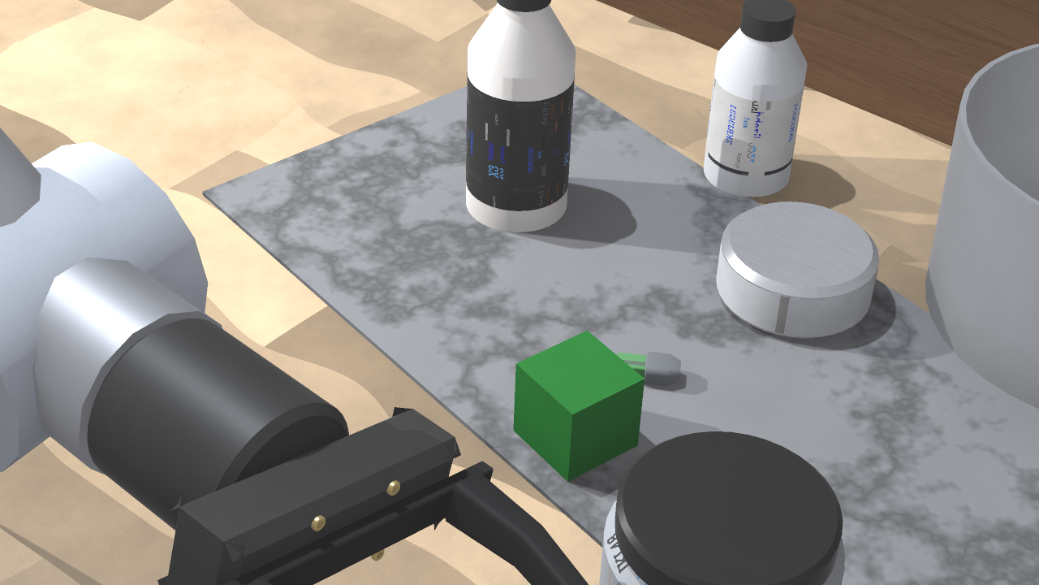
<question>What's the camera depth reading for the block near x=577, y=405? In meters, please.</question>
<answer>0.779</answer>
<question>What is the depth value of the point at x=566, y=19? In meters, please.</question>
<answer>1.159</answer>
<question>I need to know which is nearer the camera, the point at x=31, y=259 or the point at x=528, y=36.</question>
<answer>point at x=31, y=259</answer>
